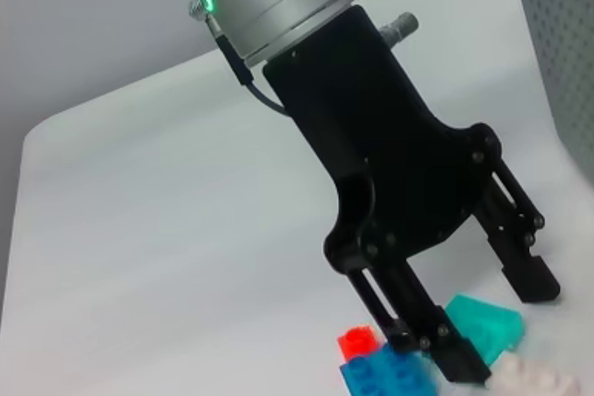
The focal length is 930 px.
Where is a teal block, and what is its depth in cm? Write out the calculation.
Pixel: (487, 321)
Edge pixels: (465, 295), (514, 350)
Size in pixels = sqrt((514 - 465)^2 + (350 - 295)^2) = 74 px
Real size ≈ 3.3 cm
Depth = focal length * real size / size in pixels = 930 * 3.3 / 74 = 41.5 cm
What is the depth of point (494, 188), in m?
0.387
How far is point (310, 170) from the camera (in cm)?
57.9
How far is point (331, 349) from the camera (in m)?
0.436
